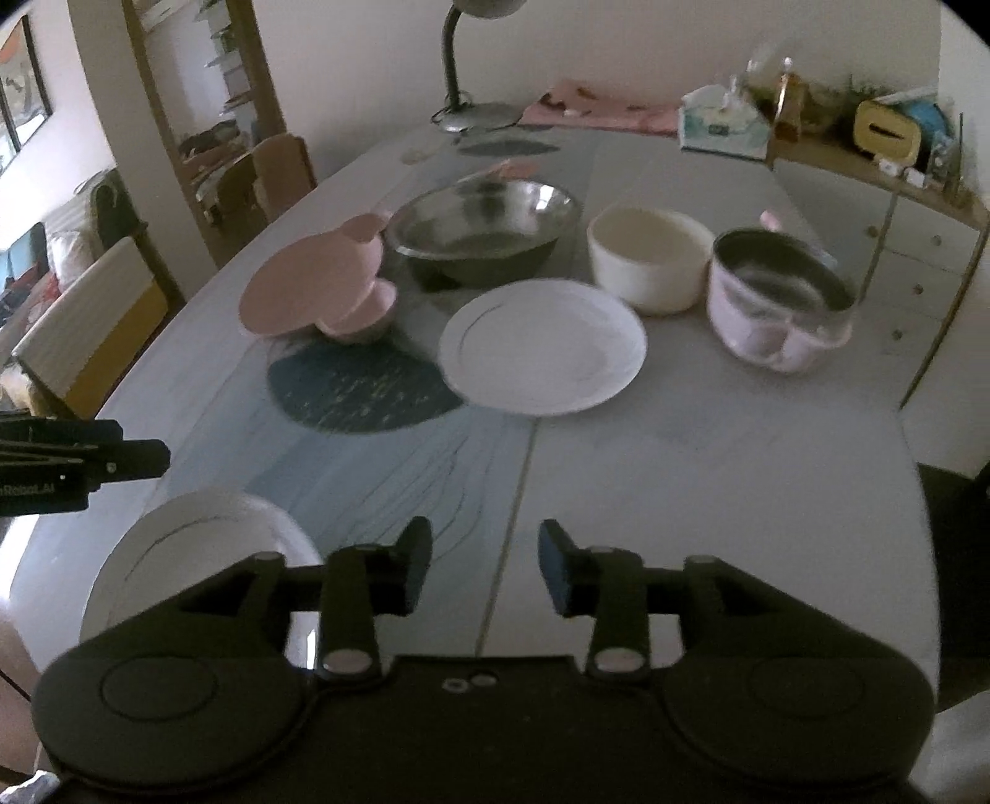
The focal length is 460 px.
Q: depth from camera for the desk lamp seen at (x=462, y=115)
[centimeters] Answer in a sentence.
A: The camera sees the desk lamp seen at (x=462, y=115) at a depth of 84.5 centimeters.
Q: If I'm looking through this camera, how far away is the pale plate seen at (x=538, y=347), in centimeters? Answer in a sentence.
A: The estimated depth of the pale plate seen at (x=538, y=347) from the camera is 35.5 centimeters.
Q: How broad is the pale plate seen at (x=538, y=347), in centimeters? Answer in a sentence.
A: The real-world width of the pale plate seen at (x=538, y=347) is close to 15.8 centimeters.
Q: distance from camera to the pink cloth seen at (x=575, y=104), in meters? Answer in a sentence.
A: The camera sees the pink cloth seen at (x=575, y=104) at a depth of 0.870 meters.
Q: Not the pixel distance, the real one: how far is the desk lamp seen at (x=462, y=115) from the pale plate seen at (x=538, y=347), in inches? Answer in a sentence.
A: The 3D distance between the desk lamp seen at (x=462, y=115) and the pale plate seen at (x=538, y=347) comes to 30.9 inches.
